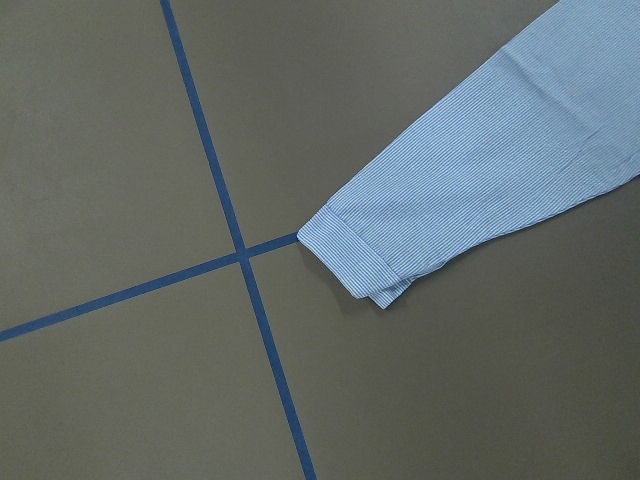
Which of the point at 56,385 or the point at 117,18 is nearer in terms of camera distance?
the point at 56,385

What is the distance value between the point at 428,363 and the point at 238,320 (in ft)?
0.610

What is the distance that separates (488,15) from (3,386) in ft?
2.024

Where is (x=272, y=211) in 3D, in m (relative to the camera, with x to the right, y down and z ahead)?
(-0.048, -0.031, 0.466)

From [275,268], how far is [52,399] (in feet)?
0.826

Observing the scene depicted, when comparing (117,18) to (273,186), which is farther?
(117,18)

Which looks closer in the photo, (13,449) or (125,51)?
(13,449)

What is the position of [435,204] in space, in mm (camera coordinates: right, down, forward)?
(112, -37, 453)

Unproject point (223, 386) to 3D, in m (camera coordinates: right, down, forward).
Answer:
(-0.093, 0.138, 0.445)

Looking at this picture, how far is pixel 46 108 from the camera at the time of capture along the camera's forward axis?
495mm

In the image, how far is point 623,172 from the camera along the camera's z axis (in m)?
0.450

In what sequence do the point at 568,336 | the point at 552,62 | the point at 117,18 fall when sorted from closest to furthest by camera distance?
1. the point at 568,336
2. the point at 552,62
3. the point at 117,18

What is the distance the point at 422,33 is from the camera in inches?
18.99

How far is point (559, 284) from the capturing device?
1.447 ft

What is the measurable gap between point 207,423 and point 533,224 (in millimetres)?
366

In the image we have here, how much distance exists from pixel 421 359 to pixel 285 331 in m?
0.132

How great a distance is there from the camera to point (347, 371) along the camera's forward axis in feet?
1.447

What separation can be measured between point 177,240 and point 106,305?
0.095 m

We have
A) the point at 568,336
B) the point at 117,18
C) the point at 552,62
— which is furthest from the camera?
the point at 117,18

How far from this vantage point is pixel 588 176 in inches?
17.81

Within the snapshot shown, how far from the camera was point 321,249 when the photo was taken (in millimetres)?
445

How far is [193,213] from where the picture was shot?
0.470 metres

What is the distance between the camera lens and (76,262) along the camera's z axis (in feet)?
1.540
